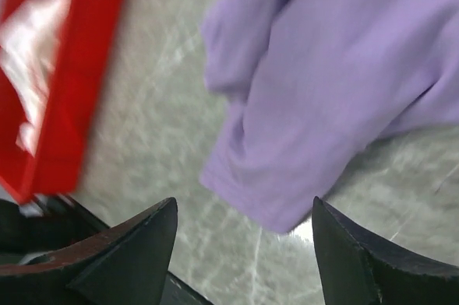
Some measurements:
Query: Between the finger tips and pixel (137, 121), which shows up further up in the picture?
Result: In the picture, pixel (137, 121) appears further up.
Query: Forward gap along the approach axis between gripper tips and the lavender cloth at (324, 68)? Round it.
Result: Still 10 cm.
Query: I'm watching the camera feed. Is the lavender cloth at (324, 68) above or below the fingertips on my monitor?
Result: In the picture, the lavender cloth at (324, 68) is above the fingertips.
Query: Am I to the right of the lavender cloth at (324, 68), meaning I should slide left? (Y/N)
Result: N
